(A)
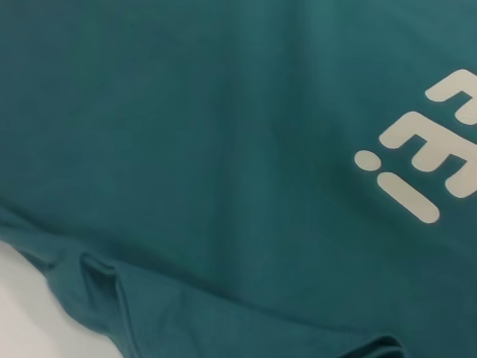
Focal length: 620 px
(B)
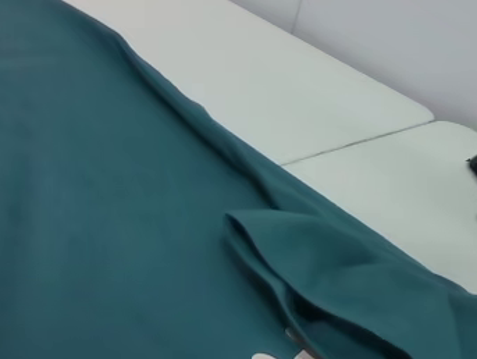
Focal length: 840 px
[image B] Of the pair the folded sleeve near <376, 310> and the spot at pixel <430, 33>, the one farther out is the spot at pixel <430, 33>.
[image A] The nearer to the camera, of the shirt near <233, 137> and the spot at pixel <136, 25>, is the shirt near <233, 137>.
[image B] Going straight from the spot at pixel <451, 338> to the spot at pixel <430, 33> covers 457mm.
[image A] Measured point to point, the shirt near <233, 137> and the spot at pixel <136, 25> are 112mm apart.
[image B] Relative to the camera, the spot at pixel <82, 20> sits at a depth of 743mm.
